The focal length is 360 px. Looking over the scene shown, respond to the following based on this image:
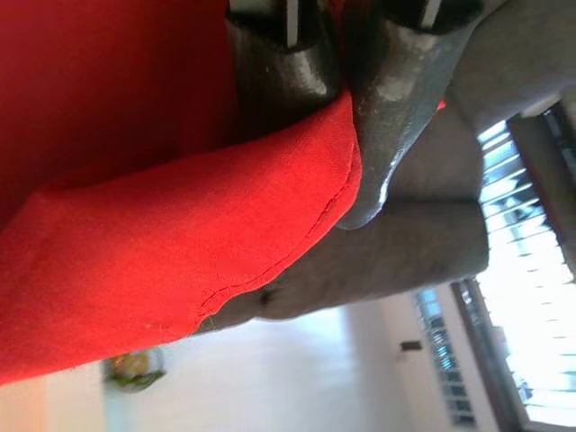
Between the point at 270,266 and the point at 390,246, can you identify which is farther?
the point at 390,246

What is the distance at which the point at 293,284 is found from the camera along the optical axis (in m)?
0.738

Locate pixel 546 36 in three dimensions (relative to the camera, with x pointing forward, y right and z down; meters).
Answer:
(0.821, 0.595, -0.422)

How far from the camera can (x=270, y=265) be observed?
0.067 m

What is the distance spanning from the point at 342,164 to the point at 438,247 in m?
0.904

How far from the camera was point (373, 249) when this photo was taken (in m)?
0.803

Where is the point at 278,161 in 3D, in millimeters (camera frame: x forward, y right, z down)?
(55, -2, -9)

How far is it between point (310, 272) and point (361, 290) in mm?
148

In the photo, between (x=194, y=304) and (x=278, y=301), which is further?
(x=278, y=301)

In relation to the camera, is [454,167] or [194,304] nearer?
[194,304]

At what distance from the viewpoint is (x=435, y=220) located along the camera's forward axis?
2.915 feet

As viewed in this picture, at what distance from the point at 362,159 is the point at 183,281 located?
0.039 metres

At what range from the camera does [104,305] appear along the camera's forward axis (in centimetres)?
6.1

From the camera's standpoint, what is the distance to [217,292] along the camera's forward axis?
2.68 inches

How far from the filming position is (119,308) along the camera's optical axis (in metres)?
0.062

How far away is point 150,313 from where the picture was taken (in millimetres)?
65

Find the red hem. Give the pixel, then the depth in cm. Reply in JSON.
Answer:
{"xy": [270, 217], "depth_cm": 6.0}

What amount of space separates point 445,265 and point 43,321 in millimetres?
962
